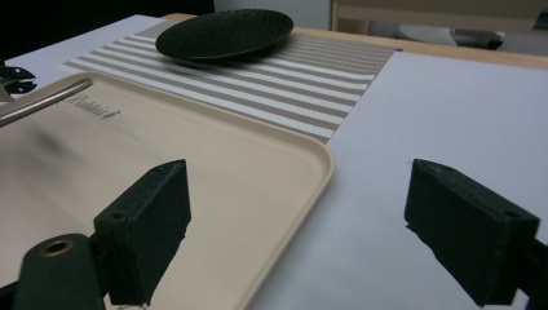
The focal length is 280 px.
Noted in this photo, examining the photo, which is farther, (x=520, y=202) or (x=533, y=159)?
(x=533, y=159)

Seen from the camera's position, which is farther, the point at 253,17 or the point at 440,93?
the point at 253,17

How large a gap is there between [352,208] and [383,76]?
19.6cm

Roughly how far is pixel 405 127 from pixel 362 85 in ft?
0.262

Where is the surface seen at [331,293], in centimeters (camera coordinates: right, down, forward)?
(3.2, 7.6, 15.3)

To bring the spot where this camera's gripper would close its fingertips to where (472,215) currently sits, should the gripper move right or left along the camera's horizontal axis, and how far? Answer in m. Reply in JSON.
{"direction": "right", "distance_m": 0.043}

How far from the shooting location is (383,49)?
14.90 inches

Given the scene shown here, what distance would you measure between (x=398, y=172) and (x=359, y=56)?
0.211m

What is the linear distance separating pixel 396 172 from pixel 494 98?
15.3 cm

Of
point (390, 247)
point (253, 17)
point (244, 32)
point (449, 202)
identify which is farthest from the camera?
point (253, 17)

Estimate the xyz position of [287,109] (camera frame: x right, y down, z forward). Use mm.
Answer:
(15, -47, 290)

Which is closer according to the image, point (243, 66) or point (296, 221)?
point (296, 221)

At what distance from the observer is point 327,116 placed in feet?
0.899

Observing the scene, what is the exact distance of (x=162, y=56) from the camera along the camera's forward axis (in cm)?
42.8

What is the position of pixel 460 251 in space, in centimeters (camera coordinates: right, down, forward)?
(5.2, 2.7, 7.8)

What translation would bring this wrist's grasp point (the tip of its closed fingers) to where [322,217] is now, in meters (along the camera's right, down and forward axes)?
(0.024, 0.036, 0.077)

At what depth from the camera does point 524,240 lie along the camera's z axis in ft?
0.214

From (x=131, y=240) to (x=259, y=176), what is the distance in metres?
0.158

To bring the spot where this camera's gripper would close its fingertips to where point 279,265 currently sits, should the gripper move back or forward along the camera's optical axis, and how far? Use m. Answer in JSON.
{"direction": "forward", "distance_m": 0.055}

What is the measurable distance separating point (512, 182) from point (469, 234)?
17.0cm

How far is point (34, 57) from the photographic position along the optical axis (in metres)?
0.477

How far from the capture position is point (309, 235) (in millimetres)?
180

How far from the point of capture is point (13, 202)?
0.223 metres

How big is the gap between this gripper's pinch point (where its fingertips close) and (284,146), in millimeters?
131

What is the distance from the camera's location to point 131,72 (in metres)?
0.392

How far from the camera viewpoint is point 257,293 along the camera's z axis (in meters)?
0.156

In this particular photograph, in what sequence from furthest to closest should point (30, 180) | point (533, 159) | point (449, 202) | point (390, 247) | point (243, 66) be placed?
1. point (243, 66)
2. point (30, 180)
3. point (533, 159)
4. point (390, 247)
5. point (449, 202)
